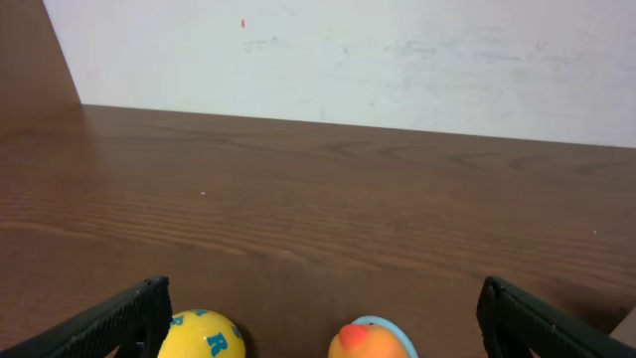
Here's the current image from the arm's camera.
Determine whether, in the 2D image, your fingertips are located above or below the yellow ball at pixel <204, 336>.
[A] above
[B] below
[A] above
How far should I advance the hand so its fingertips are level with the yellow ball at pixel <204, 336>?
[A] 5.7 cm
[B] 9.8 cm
[A] 5.7 cm
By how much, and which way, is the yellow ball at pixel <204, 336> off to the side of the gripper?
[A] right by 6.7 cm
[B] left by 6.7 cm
[B] left by 6.7 cm
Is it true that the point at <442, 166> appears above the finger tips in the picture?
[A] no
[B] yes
[B] yes
